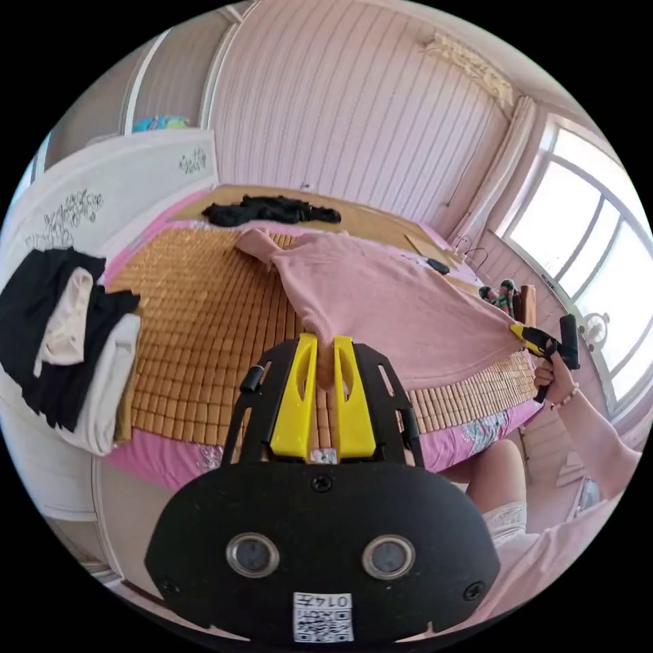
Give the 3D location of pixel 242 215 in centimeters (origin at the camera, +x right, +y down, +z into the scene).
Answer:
(-56.6, -75.7, 102.1)

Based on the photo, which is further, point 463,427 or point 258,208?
point 258,208

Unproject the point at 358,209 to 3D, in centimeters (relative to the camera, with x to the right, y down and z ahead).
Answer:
(31.9, -140.3, 188.2)

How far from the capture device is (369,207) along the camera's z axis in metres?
2.060

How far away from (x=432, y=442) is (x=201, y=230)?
1.505 metres

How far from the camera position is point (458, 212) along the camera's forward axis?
6.581ft

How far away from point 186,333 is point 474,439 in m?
1.081

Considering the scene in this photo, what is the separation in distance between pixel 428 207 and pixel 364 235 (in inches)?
61.36

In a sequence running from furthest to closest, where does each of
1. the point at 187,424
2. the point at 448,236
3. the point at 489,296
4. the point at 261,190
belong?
the point at 448,236 → the point at 261,190 → the point at 489,296 → the point at 187,424

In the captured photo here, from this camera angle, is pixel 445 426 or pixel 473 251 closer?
pixel 445 426

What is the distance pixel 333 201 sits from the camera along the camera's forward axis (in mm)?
1843

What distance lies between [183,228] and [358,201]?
1.970m

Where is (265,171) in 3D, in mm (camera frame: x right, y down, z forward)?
(-725, -1815, 1607)

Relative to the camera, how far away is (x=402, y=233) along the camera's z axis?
1.712m

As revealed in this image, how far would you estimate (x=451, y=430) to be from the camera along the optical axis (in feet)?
1.744

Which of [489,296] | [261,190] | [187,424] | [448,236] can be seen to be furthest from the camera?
[448,236]

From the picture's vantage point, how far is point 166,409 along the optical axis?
370mm

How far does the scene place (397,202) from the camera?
204.0 centimetres

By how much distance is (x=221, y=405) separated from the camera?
426 millimetres

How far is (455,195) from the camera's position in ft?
6.035

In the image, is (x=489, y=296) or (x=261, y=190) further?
(x=261, y=190)

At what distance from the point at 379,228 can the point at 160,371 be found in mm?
1858

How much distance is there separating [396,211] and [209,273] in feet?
7.926
